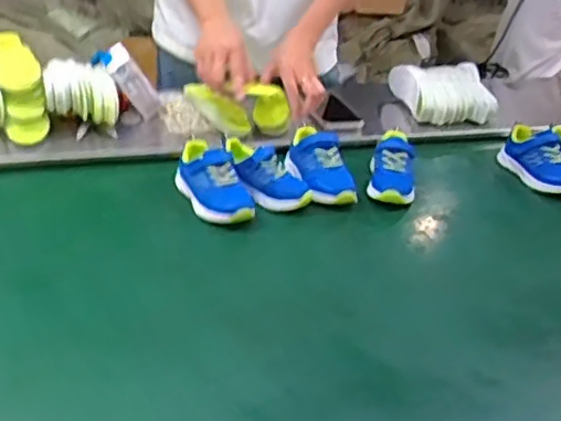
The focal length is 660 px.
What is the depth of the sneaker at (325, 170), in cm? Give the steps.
Opposite edges: (304, 125), (336, 206)
Actual size across the view: about 13.6 cm
Apparent size = sqrt((336 - 304)^2 + (206 - 125)^2) = 87 px
Depth = focal length * actual size / apparent size = 660 * 13.6 / 87 = 103.2 cm
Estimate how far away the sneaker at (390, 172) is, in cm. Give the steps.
Opposite edges: (399, 130), (389, 204)
Actual size across the view: about 12.1 cm
Apparent size = sqrt((399 - 389)^2 + (204 - 130)^2) = 75 px
Depth = focal length * actual size / apparent size = 660 * 12.1 / 75 = 106.5 cm
